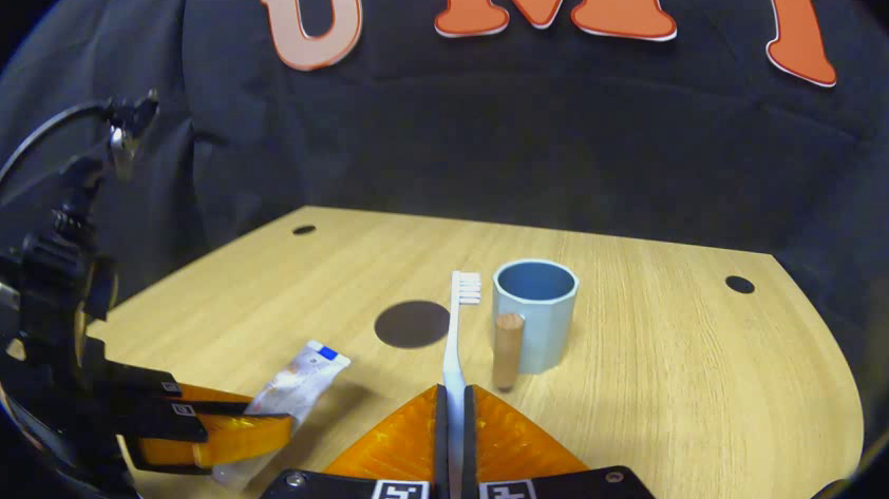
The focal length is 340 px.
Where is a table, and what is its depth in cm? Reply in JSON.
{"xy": [701, 406], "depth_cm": 21.5}
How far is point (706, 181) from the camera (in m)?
0.44
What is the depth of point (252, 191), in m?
0.78
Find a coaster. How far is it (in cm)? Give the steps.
Location: (412, 325)
Edges: (374, 324), (448, 324)
Apparent size = 448 - 374 = 74 px
Real size ≈ 9.0 cm
Depth = focal length · real size / apparent size = 340 · 9.0 / 74 = 41.4 cm
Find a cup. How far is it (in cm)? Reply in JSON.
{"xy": [534, 311], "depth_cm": 25.6}
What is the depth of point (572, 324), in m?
0.37
